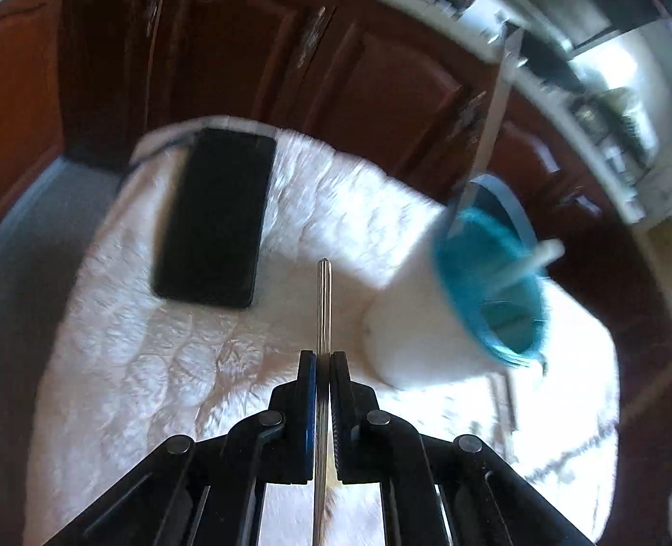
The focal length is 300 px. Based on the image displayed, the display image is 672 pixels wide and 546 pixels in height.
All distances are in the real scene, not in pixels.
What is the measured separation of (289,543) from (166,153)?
33.3cm

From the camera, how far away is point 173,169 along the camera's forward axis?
22.4 cm

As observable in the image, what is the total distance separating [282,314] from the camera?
0.221 m

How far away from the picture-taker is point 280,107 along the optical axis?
64.8cm

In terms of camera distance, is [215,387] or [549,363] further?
[549,363]

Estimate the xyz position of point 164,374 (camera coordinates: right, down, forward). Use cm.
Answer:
(-11.0, 6.4, 16.0)

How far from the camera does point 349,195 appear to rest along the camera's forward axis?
27.6cm

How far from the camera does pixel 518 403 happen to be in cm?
28.0

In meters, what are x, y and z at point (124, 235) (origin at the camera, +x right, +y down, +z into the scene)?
(-0.170, -0.033, 0.195)

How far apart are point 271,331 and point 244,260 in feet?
0.190

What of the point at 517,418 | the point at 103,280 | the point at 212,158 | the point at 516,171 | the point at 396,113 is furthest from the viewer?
the point at 516,171

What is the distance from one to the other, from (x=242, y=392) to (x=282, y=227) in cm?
13.8

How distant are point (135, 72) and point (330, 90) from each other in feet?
1.748

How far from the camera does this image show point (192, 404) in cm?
15.8

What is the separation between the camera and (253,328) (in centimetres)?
20.5

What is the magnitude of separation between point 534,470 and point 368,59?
0.783 m

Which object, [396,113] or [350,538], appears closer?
[350,538]

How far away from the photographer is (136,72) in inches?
20.55

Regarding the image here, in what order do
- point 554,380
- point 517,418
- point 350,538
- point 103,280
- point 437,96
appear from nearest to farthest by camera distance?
1. point 350,538
2. point 103,280
3. point 517,418
4. point 554,380
5. point 437,96

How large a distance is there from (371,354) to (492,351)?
0.337 feet

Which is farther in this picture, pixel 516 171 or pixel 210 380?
pixel 516 171

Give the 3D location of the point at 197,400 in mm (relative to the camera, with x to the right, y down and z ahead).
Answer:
(-87, 80, 161)

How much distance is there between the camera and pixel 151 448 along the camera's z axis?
13.0 cm
